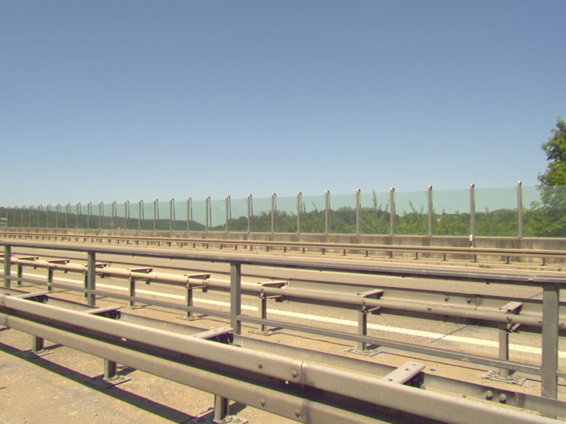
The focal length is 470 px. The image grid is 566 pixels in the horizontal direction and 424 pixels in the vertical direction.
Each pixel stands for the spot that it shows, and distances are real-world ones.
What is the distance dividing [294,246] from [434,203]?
7.97 meters

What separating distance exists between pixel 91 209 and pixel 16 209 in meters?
16.2

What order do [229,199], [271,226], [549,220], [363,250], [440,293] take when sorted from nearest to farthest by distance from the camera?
1. [440,293]
2. [549,220]
3. [363,250]
4. [271,226]
5. [229,199]

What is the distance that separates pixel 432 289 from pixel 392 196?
1396cm

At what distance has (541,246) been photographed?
21273mm

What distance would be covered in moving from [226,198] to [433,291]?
887 inches

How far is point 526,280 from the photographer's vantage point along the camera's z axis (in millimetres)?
15007

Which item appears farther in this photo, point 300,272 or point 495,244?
point 495,244

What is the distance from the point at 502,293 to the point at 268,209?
20.0m

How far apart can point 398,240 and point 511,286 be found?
39.3ft

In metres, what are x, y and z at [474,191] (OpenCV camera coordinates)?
(8.95, -0.93, 23.06)

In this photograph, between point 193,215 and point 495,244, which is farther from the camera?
point 193,215

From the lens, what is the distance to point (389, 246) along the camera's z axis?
25.3 meters

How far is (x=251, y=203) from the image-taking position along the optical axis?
3163 centimetres

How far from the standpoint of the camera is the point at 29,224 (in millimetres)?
50419

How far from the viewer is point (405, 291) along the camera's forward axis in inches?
447

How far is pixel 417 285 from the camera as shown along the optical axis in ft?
41.3

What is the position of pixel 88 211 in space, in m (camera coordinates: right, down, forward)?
(-18.30, -0.07, 43.39)

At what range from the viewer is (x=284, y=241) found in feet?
96.4

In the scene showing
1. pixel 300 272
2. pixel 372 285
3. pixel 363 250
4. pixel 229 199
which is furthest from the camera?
pixel 229 199

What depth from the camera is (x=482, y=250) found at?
2149cm

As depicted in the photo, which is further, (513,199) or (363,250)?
(363,250)

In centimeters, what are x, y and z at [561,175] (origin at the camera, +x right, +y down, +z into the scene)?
(1539, -197, 2742)
